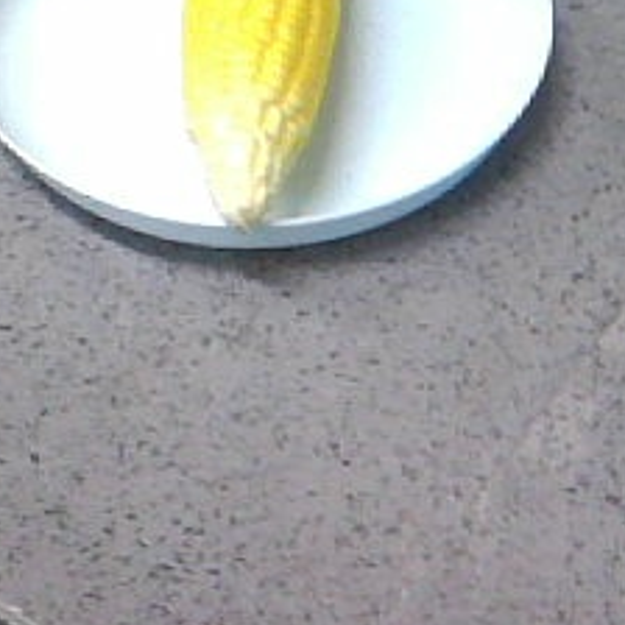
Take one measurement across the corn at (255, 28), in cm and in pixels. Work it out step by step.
Physical span ≈ 4.6 cm
Edge pixels: (181, 23), (340, 34)
Span in pixels = √((340 - 181)² + (34 - 23)²) = 159 px
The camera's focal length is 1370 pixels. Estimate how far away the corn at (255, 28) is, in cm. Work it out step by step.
Depth = focal length · physical span / span in pixels = 1370 · 4.6 / 159 = 39.6 cm
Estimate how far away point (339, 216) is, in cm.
38.2
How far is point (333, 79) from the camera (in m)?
0.434
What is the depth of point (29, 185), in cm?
41.2
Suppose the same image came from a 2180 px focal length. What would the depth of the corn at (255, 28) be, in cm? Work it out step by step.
Depth = focal length · physical span / span in pixels = 2180 · 4.6 / 159 = 63.1 cm
